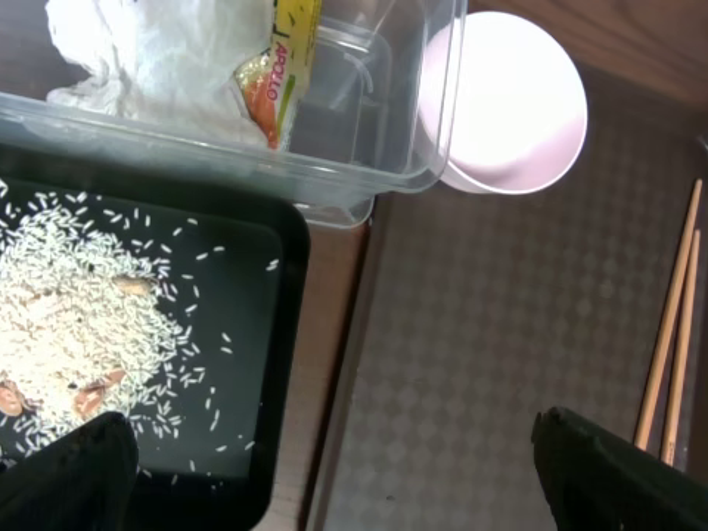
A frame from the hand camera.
how far away is the point at x=89, y=288 from the camera in this shot
(Unit: cm) Use a full sentence.
The point at x=89, y=288 sits 27.4 centimeters from the camera.
how far away is the point at x=319, y=375 from the camera in this shot
(Unit: cm) Use a full sentence.
The distance between the camera and the point at x=319, y=375 comes out to 30.8 centimeters.
Not the pixel distance, the real one: how far is the point at x=390, y=106 from the point at x=250, y=300 (cm)? Use a full sentence.
The segment joining the point at x=390, y=106 and the point at x=250, y=300 has a length of 15.4 centimeters.
In this photo, does the point at x=201, y=295 lie less than 12 centimeters from the point the shot was taken from?
No
